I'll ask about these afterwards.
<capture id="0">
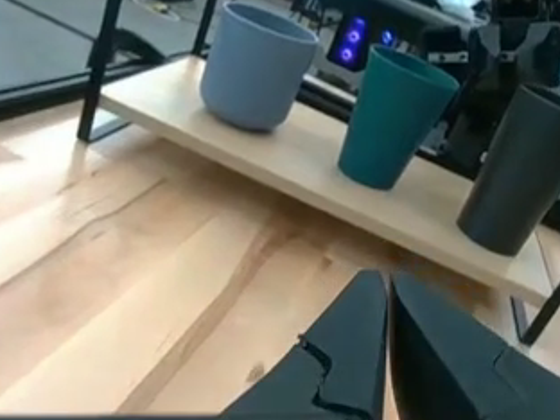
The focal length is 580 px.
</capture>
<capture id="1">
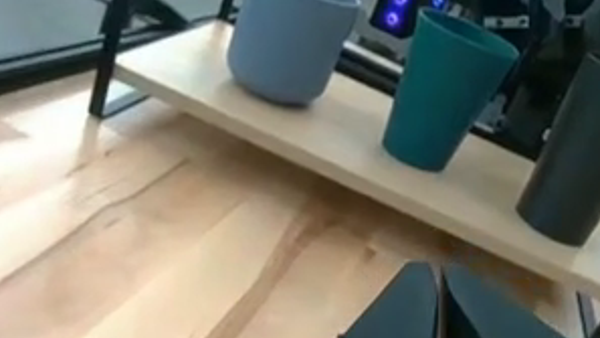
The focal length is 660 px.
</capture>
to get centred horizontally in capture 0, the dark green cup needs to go left.
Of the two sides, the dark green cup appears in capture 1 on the right.
